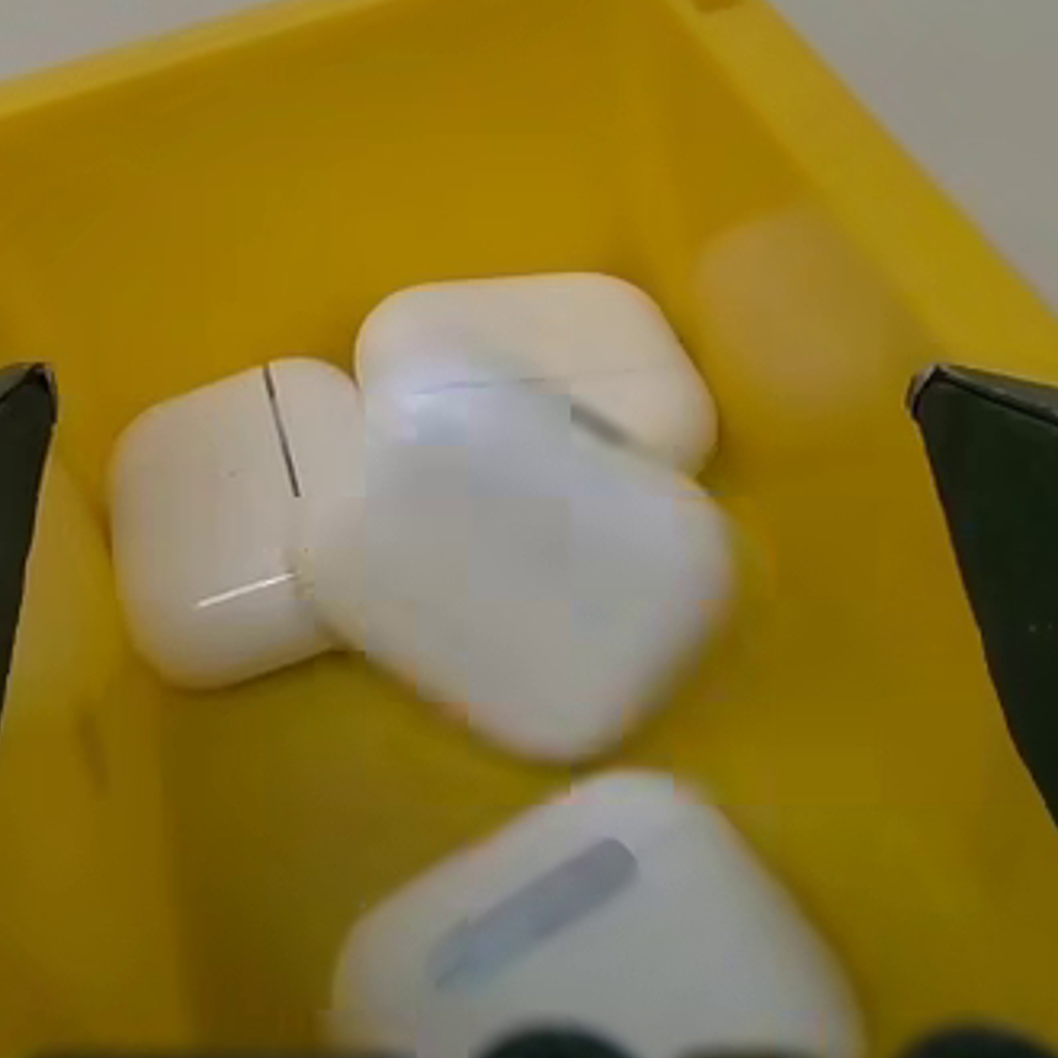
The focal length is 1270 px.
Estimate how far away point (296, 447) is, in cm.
18.8
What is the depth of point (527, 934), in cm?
13.6
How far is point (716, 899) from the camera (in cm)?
13.6
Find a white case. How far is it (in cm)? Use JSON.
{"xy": [617, 918], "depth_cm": 13.5}
